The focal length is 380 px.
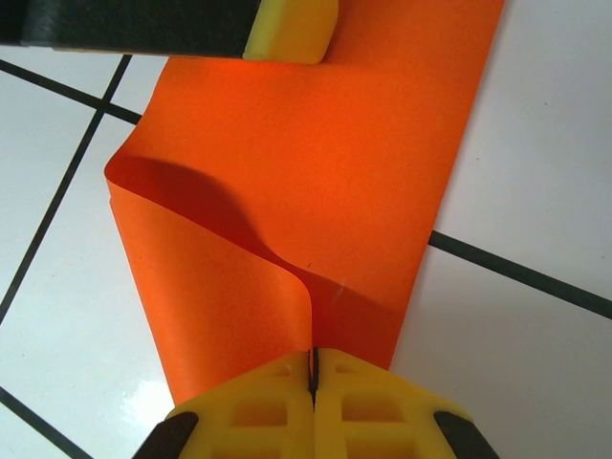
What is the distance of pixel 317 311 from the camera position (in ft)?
0.328

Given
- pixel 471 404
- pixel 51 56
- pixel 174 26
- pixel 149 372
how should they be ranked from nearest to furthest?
pixel 174 26
pixel 471 404
pixel 149 372
pixel 51 56

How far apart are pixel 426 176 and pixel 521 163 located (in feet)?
0.076

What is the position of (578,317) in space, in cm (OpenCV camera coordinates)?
(6.3, 2.0, 8.7)

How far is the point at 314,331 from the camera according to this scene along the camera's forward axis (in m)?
0.099

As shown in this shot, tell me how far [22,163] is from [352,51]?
12.2cm

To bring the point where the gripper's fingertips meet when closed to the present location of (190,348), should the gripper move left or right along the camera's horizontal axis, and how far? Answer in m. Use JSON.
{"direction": "left", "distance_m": 0.034}

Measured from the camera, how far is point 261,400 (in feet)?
0.233

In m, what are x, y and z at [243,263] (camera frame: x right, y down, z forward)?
(-0.018, 0.008, 0.107)

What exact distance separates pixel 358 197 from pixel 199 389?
0.068m

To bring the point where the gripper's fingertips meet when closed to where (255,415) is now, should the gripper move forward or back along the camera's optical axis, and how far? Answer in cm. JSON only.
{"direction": "back", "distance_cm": 2.1}

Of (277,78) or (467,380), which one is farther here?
(277,78)

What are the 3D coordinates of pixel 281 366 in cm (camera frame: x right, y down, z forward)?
(-0.5, 2.9, 8.1)

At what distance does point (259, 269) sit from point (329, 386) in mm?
43

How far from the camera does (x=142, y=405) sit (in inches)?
4.30

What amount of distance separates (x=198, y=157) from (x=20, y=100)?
82 millimetres

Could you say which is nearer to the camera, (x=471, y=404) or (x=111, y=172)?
(x=471, y=404)

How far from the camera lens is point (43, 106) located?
0.450 ft

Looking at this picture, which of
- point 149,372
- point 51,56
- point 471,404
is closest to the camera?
point 471,404

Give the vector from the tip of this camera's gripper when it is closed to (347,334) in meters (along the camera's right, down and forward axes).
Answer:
(0.009, -0.008, 0.004)

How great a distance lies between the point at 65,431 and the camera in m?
0.114

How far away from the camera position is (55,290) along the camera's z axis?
0.123m

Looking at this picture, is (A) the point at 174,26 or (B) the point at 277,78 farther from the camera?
(B) the point at 277,78

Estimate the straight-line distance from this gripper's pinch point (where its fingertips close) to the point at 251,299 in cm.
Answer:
2.6

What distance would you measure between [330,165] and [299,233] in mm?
21

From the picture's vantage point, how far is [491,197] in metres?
0.095

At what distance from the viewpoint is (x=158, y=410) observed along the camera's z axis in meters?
0.108
